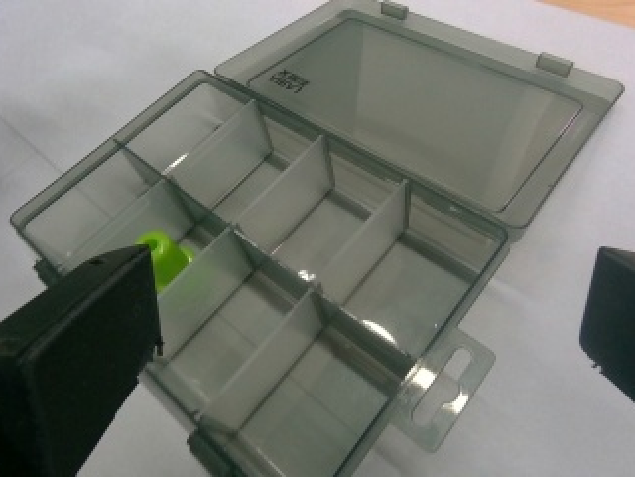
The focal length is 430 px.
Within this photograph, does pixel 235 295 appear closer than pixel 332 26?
Yes

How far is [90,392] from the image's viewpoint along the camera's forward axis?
67 mm

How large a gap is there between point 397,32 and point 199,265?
223 millimetres

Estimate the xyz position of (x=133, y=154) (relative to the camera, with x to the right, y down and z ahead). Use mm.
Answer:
(-94, -43, 224)

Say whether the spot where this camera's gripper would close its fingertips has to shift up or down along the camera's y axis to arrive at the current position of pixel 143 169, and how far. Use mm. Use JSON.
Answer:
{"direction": "up", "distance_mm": 43}

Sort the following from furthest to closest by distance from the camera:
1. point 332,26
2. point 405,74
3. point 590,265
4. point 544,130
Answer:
point 332,26, point 405,74, point 544,130, point 590,265

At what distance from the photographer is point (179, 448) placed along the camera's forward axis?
0.188 metres

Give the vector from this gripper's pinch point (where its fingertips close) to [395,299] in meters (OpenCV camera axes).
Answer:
(0.026, 0.022, 0.092)

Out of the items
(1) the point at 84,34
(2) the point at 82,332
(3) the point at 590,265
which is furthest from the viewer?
(1) the point at 84,34

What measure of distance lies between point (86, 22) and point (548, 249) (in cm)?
40.5

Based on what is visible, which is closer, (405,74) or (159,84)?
(405,74)

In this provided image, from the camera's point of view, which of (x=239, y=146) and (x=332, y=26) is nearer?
(x=239, y=146)

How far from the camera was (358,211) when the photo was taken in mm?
233

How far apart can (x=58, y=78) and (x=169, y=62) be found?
0.092 m

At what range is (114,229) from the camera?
0.203m

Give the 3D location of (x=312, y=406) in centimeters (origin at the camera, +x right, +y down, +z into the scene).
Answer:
(-0.2, 7.2, 18.5)

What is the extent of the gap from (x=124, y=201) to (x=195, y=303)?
0.099 meters

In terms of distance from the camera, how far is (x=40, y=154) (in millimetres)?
299

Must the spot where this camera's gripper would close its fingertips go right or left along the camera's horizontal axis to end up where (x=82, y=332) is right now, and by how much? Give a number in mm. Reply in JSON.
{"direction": "left", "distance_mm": 47}

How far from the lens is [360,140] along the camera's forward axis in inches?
10.17

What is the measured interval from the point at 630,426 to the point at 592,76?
199 millimetres

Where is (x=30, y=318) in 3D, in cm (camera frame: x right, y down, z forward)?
(-4.1, 1.2, 6.3)

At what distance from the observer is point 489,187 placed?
0.229 meters

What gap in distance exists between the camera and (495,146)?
0.794 feet

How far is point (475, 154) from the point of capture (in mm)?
242

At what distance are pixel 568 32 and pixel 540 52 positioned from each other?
2.7 centimetres

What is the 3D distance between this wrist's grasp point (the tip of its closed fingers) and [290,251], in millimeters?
117
